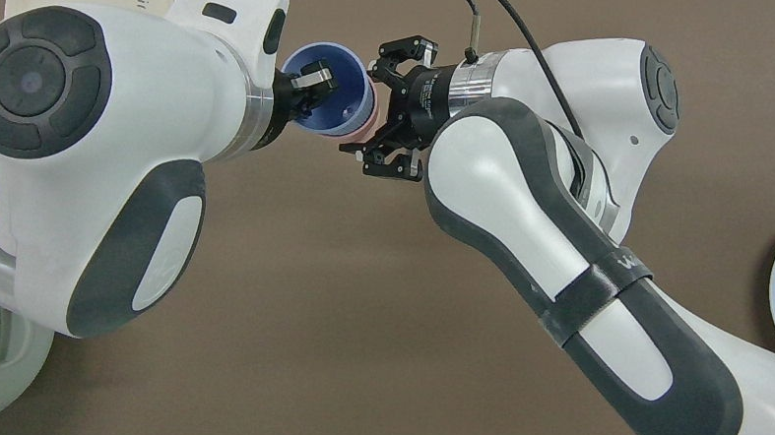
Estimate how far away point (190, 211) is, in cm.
37.7
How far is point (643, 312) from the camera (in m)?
0.361
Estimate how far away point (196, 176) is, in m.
0.379
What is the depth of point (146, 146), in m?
0.332
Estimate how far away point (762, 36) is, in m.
0.878
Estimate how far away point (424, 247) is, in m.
0.844
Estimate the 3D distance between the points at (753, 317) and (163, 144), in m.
0.742
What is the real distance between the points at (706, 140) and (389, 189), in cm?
40.8
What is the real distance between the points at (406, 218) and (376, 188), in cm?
5.4
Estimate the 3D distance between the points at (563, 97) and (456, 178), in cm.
12.2
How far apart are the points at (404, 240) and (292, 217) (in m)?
0.143
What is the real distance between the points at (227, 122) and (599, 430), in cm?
62.3
